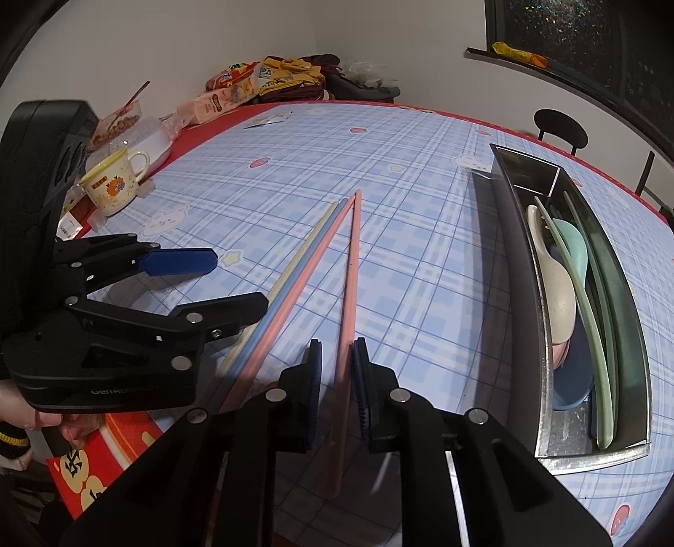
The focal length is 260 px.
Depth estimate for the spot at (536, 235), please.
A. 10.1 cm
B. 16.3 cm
B

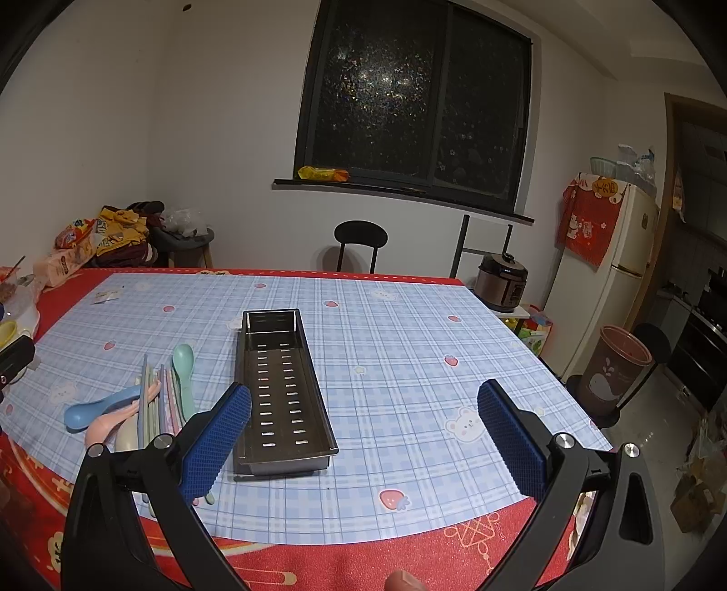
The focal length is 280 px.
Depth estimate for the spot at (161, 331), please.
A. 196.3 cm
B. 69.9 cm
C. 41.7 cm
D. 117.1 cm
C

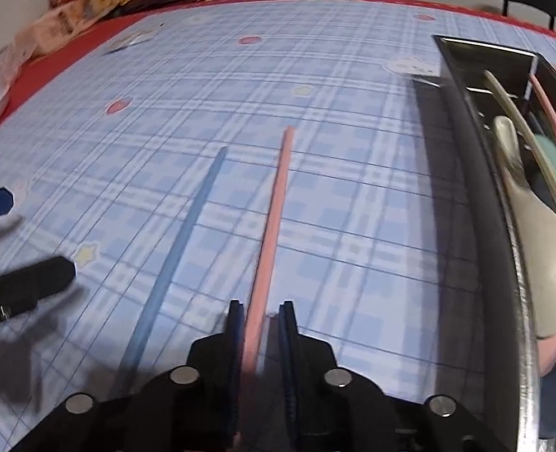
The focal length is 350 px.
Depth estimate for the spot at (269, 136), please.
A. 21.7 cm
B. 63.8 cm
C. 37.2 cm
A

